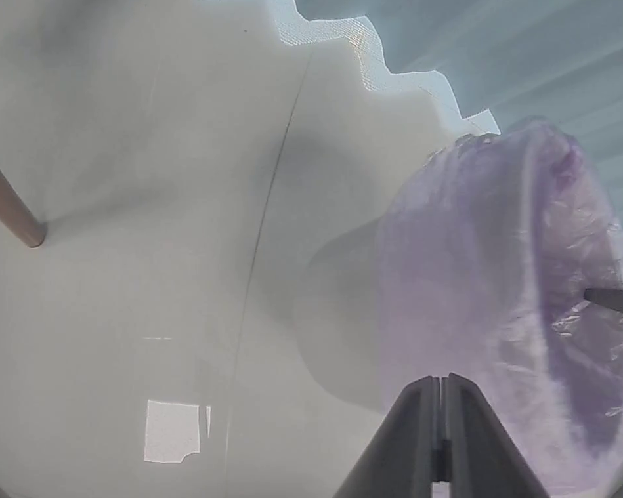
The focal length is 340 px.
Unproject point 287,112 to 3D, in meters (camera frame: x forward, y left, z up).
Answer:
(0.529, 0.045, 0.213)

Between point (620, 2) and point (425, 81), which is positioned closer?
point (620, 2)

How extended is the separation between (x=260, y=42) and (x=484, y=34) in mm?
400

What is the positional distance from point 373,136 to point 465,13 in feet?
0.88

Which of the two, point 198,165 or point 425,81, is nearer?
point 198,165

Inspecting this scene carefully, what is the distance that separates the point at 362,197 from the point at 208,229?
250 mm

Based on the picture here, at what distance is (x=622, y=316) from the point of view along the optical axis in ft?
0.72

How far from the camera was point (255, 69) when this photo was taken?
51.5 cm

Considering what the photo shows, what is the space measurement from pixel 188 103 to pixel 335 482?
0.59 m

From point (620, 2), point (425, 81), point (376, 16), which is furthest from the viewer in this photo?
point (425, 81)

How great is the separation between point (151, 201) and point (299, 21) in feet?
1.35

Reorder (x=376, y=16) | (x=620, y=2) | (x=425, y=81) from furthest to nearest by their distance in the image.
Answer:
1. (x=425, y=81)
2. (x=376, y=16)
3. (x=620, y=2)

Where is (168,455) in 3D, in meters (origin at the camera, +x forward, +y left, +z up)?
(0.397, 0.188, -0.248)

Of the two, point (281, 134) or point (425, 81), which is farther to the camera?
point (425, 81)

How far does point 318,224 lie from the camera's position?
1.719ft

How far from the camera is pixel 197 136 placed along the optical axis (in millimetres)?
467

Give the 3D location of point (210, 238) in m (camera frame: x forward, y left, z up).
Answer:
(0.458, 0.132, 0.012)

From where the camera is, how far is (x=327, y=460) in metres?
0.48

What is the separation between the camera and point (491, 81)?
57.5cm

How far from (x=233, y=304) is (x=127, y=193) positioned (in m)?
0.19

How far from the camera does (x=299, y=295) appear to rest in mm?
496

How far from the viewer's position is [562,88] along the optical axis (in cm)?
52.1

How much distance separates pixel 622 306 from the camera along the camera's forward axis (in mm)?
217
